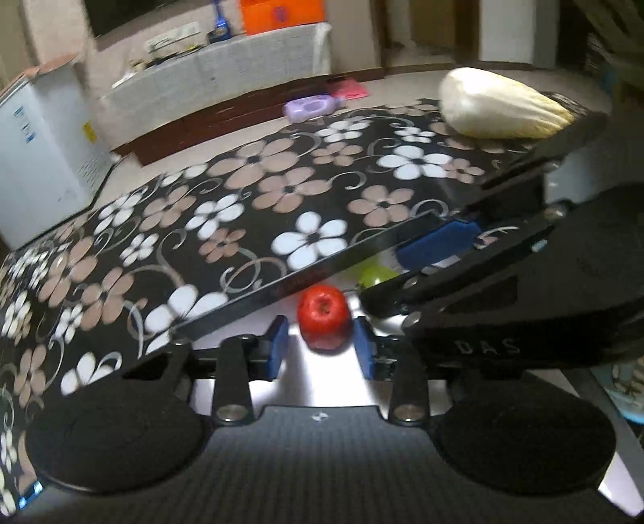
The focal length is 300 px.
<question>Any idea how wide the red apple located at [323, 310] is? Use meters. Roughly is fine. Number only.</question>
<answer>0.03</answer>
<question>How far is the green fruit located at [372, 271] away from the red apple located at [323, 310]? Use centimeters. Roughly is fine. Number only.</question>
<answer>4</answer>
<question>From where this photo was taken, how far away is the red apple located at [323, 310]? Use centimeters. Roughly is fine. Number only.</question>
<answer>15</answer>
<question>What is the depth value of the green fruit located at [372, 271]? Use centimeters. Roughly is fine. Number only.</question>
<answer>18</answer>
